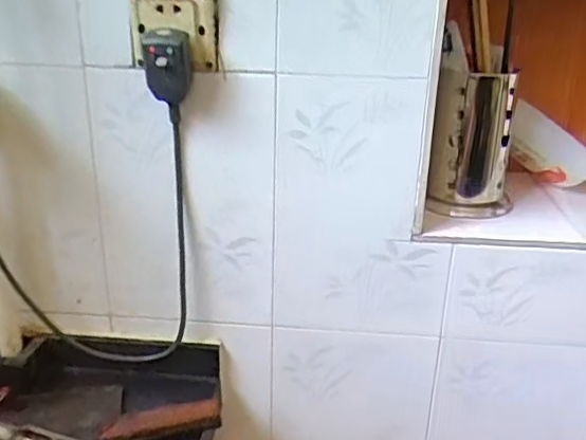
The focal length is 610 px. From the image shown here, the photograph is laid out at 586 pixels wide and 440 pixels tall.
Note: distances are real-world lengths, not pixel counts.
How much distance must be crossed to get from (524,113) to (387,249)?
28.1cm

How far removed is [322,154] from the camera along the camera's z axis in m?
0.666

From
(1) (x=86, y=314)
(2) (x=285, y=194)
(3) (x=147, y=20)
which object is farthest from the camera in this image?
(1) (x=86, y=314)

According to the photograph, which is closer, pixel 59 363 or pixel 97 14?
pixel 97 14

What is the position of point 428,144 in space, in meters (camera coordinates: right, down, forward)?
(0.149, -0.083, 0.669)

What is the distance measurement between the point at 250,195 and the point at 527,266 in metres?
0.320

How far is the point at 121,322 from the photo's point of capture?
0.748 meters

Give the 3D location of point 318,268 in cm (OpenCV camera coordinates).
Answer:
(3.0, 5.5, 70.2)

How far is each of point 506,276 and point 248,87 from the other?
0.355m

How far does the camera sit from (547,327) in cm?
70.7

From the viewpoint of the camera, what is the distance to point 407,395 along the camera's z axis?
2.489 ft

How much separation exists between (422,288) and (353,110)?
0.732 ft

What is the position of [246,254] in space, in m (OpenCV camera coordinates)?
(-0.053, 0.039, 0.699)

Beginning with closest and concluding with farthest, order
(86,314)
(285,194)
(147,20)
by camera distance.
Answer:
(147,20), (285,194), (86,314)

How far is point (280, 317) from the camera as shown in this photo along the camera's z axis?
0.725 meters

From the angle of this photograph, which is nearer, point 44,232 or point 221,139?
point 221,139

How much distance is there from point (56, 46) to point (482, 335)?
56.8 cm

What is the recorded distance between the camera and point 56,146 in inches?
26.26

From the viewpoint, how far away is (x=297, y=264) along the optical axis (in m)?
0.704

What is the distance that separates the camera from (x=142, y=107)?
63.7 cm

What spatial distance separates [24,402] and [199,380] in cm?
19.7

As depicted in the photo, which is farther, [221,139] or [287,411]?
[287,411]

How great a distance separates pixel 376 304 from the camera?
2.338 feet
